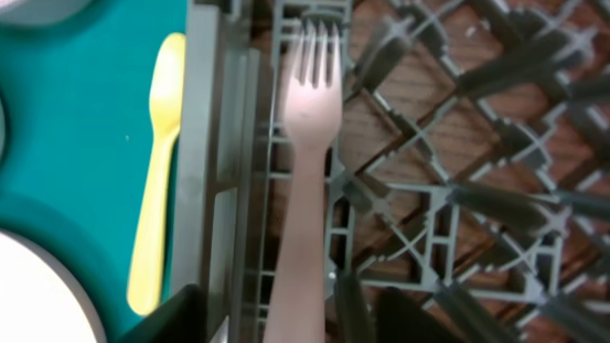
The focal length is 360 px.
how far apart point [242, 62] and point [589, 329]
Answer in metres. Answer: The distance is about 0.217 metres.
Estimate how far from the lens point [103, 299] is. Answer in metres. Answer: Its depth is about 0.211 metres.
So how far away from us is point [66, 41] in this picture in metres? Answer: Roughly 0.208 metres from the viewpoint.
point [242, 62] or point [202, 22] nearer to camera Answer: It's point [202, 22].
